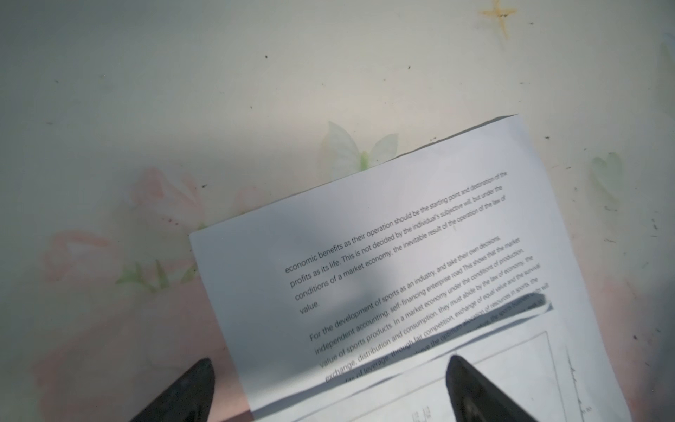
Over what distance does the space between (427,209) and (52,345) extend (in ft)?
0.57

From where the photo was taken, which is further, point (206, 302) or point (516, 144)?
point (516, 144)

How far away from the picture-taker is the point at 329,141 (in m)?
0.12

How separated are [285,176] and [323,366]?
0.09m

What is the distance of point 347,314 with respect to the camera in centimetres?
11.7

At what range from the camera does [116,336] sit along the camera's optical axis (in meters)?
0.09

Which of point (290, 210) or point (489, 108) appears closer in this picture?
point (290, 210)

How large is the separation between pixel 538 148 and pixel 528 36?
78 millimetres

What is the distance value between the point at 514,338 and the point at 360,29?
193 mm

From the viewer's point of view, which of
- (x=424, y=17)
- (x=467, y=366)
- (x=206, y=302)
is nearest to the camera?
(x=467, y=366)

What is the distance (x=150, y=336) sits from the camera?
95 mm

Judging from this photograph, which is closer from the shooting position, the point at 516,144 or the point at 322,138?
the point at 322,138

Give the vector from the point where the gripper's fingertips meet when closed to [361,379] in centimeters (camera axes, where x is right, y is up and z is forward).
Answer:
(1.7, -1.8, 2.2)

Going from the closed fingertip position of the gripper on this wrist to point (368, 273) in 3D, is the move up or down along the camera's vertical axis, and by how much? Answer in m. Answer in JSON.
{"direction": "up", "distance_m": 0.029}

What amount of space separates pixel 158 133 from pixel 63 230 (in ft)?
0.16

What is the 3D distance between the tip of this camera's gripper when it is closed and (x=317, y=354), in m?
0.02

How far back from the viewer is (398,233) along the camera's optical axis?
128 mm

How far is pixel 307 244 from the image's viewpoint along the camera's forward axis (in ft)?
0.38

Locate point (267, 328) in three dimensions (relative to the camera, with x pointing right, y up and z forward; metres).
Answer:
(-0.028, -0.042, 0.107)

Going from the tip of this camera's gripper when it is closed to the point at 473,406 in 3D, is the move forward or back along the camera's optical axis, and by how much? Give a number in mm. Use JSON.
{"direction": "back", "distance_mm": 21}

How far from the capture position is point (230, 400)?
0.10m

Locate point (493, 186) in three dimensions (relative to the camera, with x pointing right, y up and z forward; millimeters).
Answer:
(104, 25, 148)

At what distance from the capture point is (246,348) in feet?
0.34

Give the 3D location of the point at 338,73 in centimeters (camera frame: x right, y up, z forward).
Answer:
(0.5, 7.8, 12.7)

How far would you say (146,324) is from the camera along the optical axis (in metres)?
0.10

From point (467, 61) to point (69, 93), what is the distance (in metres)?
0.21

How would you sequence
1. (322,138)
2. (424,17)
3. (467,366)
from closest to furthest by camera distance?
(467,366) < (322,138) < (424,17)
